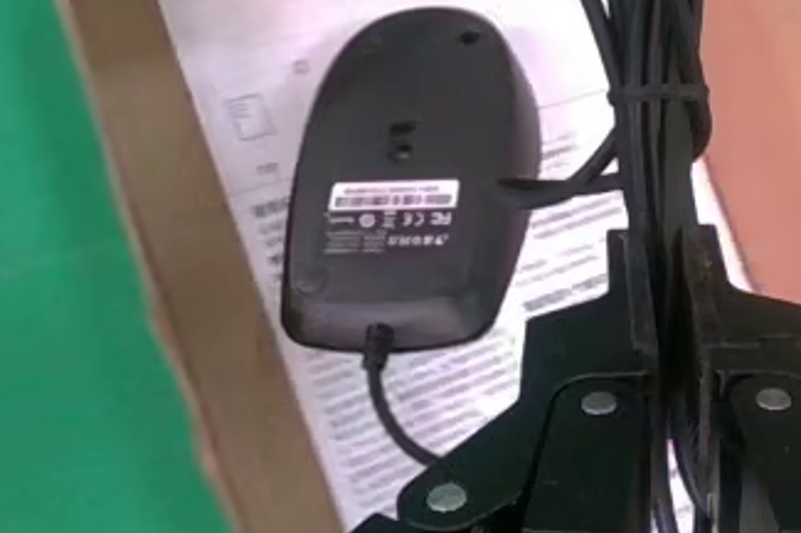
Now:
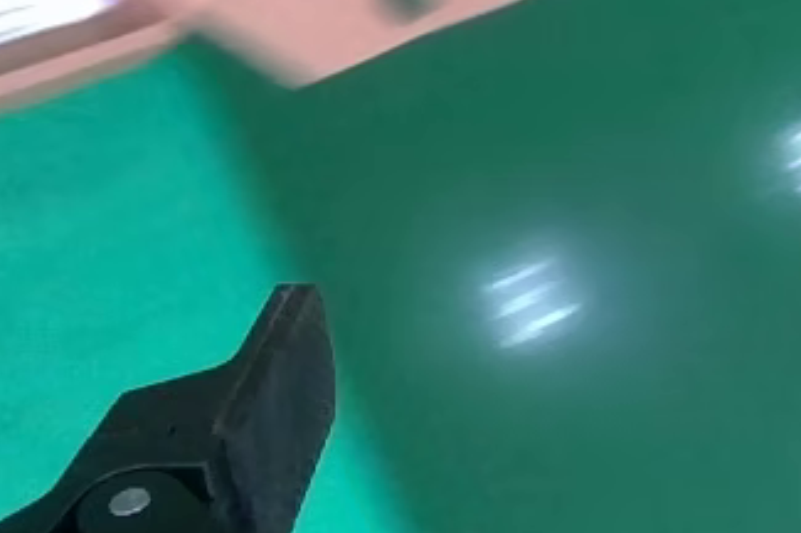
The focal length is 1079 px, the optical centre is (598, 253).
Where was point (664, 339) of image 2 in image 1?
out of view
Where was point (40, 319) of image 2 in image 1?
out of view
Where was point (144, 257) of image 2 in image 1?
out of view
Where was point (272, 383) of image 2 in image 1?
on the gripper
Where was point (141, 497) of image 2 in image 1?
on the gripper
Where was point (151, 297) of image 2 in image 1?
out of view
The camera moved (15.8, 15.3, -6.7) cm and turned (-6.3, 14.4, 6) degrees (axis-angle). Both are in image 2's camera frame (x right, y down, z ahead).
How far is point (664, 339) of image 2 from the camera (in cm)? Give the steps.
Same point in image 1: out of view, so can't triangulate
Estimated depth ≈ 57.4 cm
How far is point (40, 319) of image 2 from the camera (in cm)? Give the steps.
Same point in image 1: out of view, so can't triangulate
Estimated depth ≈ 38.6 cm
